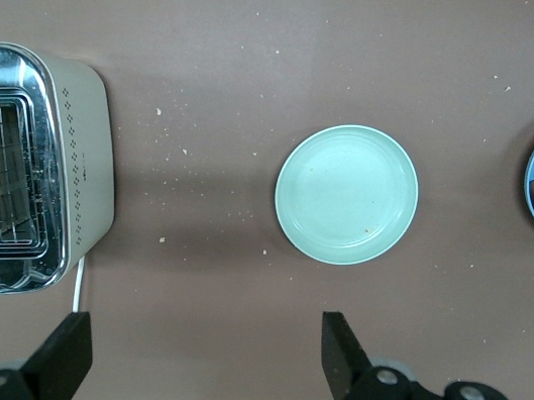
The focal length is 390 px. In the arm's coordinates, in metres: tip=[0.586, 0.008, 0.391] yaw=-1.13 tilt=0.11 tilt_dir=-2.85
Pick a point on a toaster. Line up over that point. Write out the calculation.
Toaster: at (7, 179)
Spot straight below the gripper: (229, 161)
Error right in the picture ≈ -0.219 m
Error up in the picture ≈ 0.014 m (as if seen from straight overhead; perspective puts the point's pixel below the landing spot)
Picture right, in the arm's axes = (cos(yaw), sin(yaw)) = (cos(-1.13), sin(-1.13)) = (0.427, -0.904)
Picture up, in the arm's axes = (-sin(yaw), cos(yaw)) = (0.904, 0.427)
Move = error right × picture right + error up × picture up = -0.219 × (0.427, -0.904) + 0.014 × (0.904, 0.427) = (-0.081, 0.204) m
Goal = tip + move = (0.586, 0.008) + (-0.081, 0.204) = (0.505, 0.212) m
Length of the move = √((-0.081)² + 0.204²) = 0.219 m
Lined up already (within 0.02 m)? 0.219 ≥ 0.02, so no
